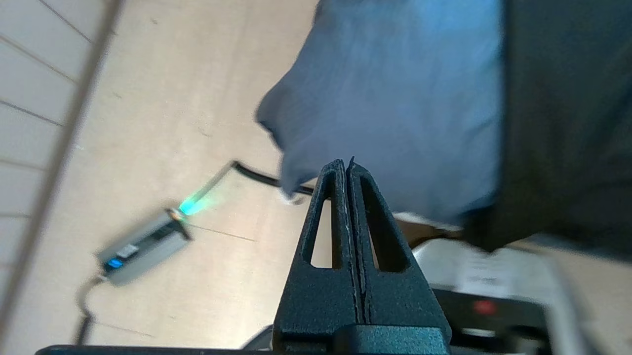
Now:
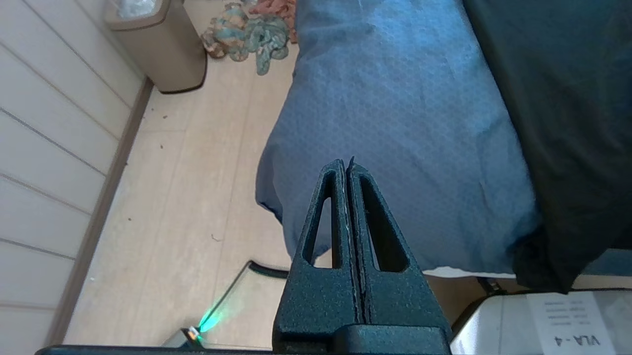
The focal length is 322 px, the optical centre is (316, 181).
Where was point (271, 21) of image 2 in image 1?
out of view
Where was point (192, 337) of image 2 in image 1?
[176, 218]
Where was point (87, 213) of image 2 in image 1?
[72, 80]
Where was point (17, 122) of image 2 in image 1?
out of view
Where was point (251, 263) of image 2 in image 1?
[236, 164]
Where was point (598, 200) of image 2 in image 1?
[541, 201]
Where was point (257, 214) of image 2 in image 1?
[248, 117]
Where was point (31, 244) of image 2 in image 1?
[18, 105]
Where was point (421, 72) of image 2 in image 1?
[441, 57]
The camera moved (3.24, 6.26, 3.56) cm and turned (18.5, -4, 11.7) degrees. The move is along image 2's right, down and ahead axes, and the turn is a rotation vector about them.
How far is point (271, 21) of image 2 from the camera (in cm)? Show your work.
In image 1: out of view, so can't triangulate
Depth ≈ 118.2 cm
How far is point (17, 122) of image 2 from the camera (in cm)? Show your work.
In image 1: out of view, so can't triangulate
Depth ≈ 70.1 cm
